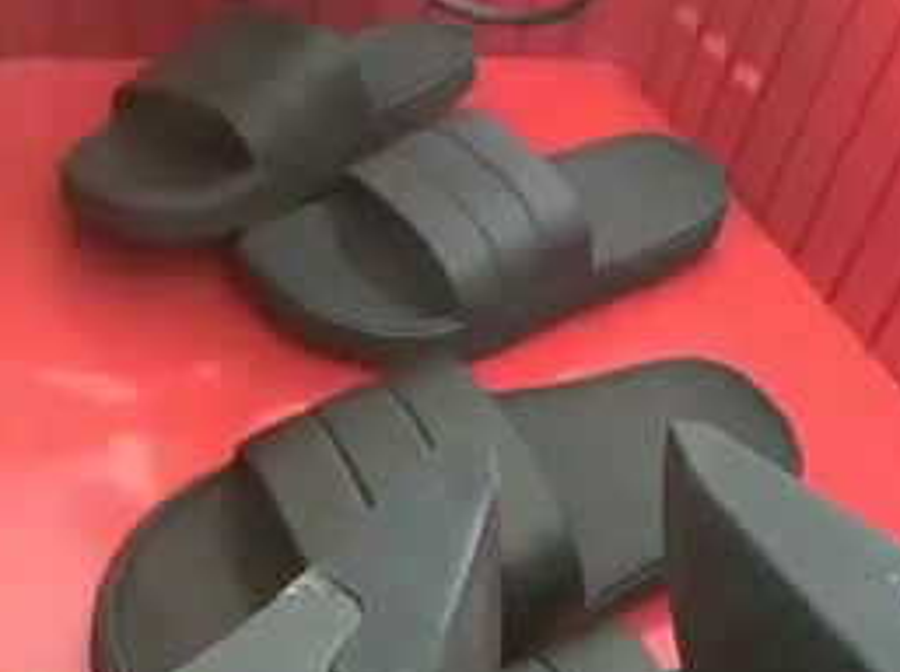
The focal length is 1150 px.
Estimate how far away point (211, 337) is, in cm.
43.7
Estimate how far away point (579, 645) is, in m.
0.29
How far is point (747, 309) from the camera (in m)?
0.52
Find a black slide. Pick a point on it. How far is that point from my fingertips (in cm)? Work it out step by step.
Where the fingertips would meet: at (587, 466), depth ≈ 10.9 cm
Black slide: at (478, 239), depth ≈ 44.1 cm
Ahead = object depth - fingertip depth = 44.1 - 10.9 = 33.2 cm
Right of the fingertips ≈ -1.0 cm
Down from the fingertips ≈ -3.1 cm
Straight-line distance = √(ahead² + right² + down²) = √(33.2² + (-1.0)² + (-3.1)²) = 33.4 cm
